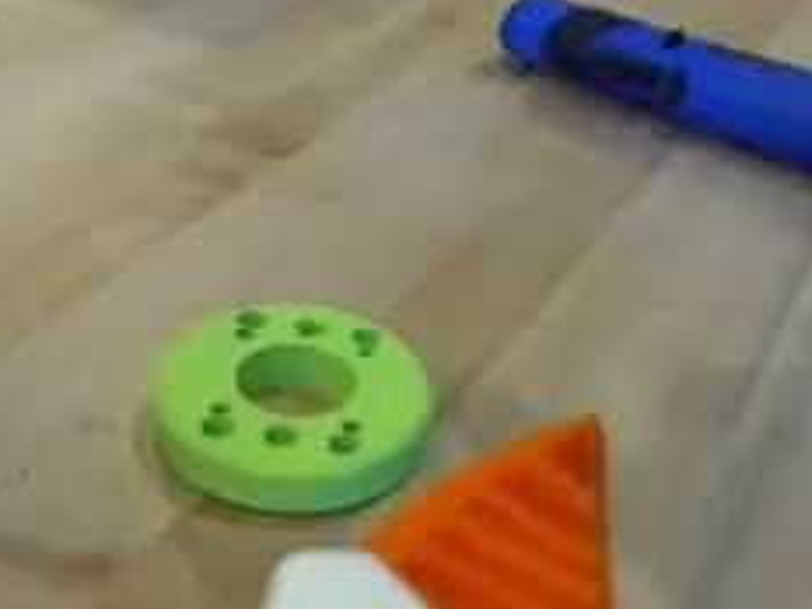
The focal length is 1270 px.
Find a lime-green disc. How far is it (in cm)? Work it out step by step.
Pixel: (288, 383)
Edge pixels: (152, 409), (432, 409)
Size in pixels = 432 - 152 = 280 px
True size ~ 8.5 cm
Distance = focal length * true size / size in pixels = 1270 * 8.5 / 280 = 38.6 cm
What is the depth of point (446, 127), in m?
0.61
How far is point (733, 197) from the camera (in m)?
0.61
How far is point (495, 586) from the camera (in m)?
0.13
